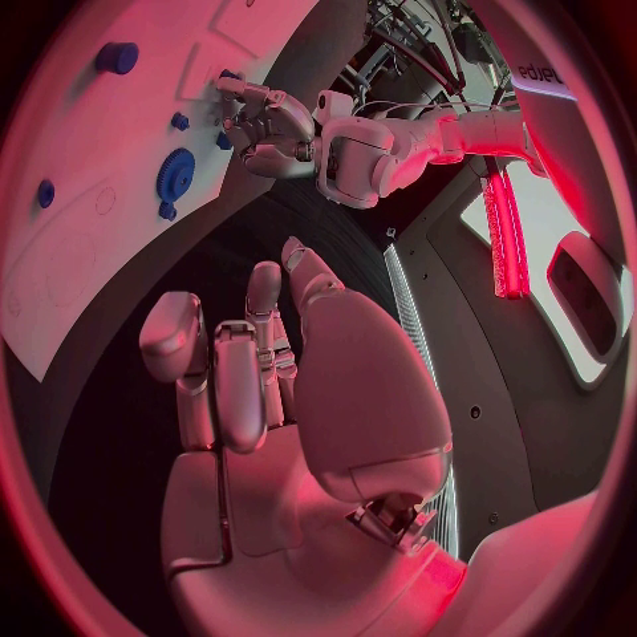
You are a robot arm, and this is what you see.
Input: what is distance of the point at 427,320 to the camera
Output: 166.9 centimetres or so.
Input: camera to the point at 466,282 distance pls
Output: Depth: 138.6 centimetres.
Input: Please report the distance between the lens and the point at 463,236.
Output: 155.3 centimetres.
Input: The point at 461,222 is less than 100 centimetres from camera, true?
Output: No.
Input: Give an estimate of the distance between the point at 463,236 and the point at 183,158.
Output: It's about 242.5 centimetres.
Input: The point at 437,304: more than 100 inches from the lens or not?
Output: No.
